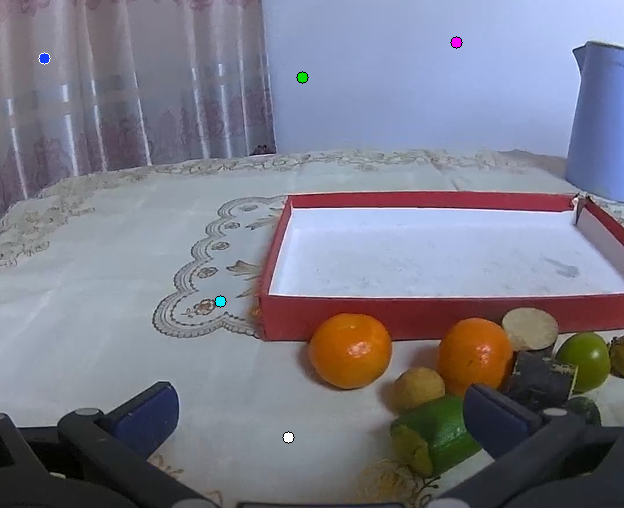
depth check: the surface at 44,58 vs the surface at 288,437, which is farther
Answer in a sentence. The farther one is the surface at 44,58.
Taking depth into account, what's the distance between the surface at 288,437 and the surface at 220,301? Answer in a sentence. It's about 14.5 centimeters.
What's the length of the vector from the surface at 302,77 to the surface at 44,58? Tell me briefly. 81.1 centimeters or so.
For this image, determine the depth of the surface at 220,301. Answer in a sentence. I'd estimate 32.4 centimeters.
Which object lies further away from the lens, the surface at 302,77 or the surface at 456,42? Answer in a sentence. The more distant is the surface at 302,77.
